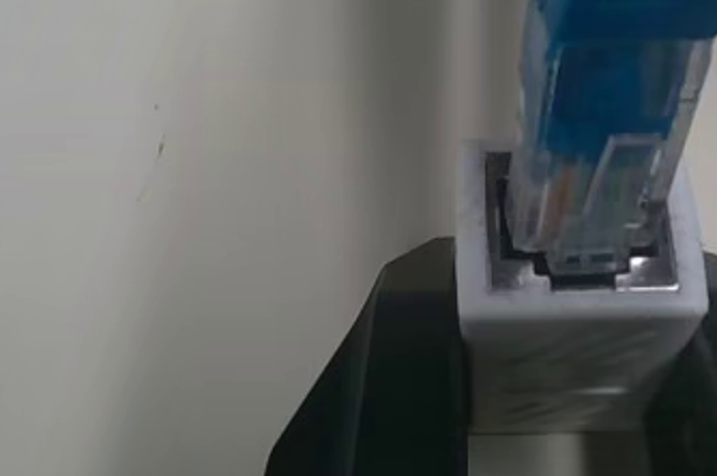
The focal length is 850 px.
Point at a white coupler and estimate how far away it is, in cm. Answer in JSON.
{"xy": [582, 311], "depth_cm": 6.9}
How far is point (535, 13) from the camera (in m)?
0.060
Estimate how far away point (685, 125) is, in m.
0.062
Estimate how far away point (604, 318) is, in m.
0.069
